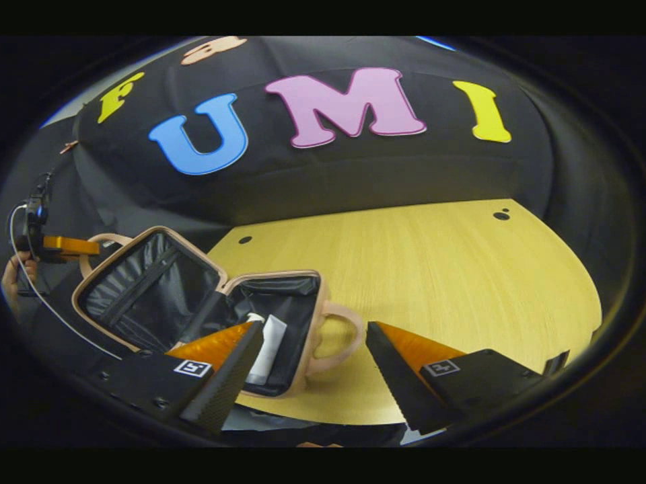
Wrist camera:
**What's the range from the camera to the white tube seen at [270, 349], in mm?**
around 281 millimeters

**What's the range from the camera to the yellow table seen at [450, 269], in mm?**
around 371 millimeters

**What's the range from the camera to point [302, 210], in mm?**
around 704 millimeters

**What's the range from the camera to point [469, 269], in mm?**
around 353 millimeters

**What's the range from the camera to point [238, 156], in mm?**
around 539 millimeters

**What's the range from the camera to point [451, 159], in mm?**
around 484 millimeters

